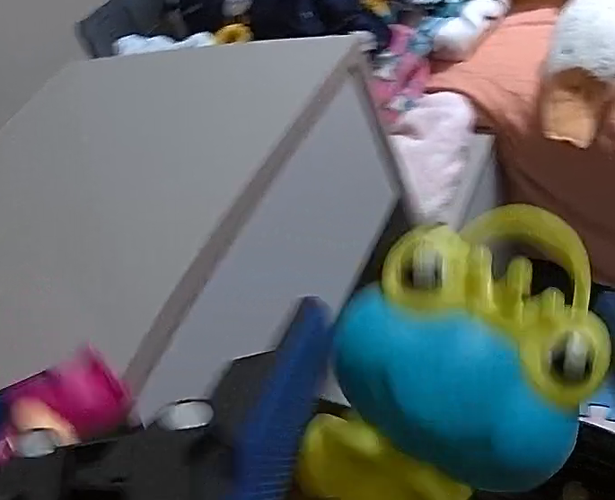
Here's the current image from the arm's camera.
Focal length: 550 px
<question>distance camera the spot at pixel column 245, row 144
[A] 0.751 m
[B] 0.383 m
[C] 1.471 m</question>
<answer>B</answer>
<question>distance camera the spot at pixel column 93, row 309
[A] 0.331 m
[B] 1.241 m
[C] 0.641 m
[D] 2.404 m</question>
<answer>A</answer>
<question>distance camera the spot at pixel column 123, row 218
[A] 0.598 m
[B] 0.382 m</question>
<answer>B</answer>
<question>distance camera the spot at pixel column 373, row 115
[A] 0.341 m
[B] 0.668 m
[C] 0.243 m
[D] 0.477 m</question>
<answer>D</answer>
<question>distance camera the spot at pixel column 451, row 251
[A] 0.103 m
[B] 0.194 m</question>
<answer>A</answer>
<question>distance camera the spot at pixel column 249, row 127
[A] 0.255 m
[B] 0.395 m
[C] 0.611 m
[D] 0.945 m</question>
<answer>B</answer>
